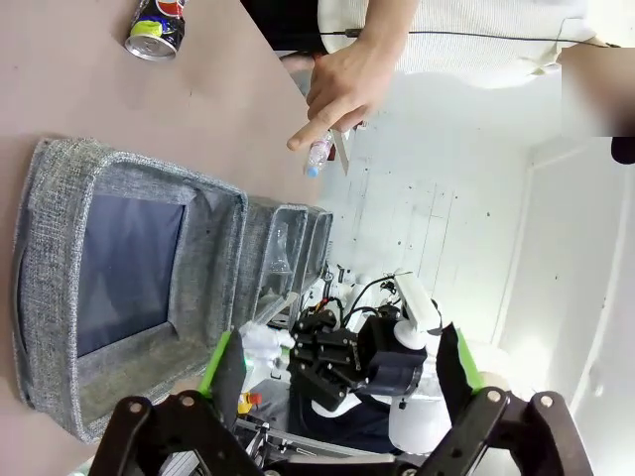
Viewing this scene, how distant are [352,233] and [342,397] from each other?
3567 mm

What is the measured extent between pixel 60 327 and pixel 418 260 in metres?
3.817

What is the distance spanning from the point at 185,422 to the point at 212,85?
1.486 ft

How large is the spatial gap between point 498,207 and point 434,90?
5.052 ft

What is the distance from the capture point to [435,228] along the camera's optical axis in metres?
3.773

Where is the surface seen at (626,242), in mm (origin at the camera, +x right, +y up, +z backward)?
(1879, 12, -1637)

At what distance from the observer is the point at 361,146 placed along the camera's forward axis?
12.720 feet

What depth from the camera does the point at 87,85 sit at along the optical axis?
238mm

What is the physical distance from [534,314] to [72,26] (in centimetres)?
345.8

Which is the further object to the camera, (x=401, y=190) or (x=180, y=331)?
(x=401, y=190)

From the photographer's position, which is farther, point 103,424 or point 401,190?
point 401,190

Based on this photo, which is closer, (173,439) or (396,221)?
(173,439)

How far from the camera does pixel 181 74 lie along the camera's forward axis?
1.193 feet

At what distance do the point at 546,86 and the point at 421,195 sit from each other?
6.094ft

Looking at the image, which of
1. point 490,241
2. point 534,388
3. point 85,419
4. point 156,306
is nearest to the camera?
point 85,419

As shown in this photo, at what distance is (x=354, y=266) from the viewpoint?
3.888 metres

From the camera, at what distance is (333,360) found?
377 mm

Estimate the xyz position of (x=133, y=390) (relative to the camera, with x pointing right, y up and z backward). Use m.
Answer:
(-0.192, -0.150, -0.315)

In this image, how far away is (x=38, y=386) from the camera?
0.636 ft

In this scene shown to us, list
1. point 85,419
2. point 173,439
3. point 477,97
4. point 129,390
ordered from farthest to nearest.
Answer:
point 477,97 > point 129,390 > point 85,419 > point 173,439

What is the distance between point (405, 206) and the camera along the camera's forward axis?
12.522 feet

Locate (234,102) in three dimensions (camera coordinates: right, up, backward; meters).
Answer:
(-0.131, 0.217, -0.513)

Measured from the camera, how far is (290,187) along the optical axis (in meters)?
0.922
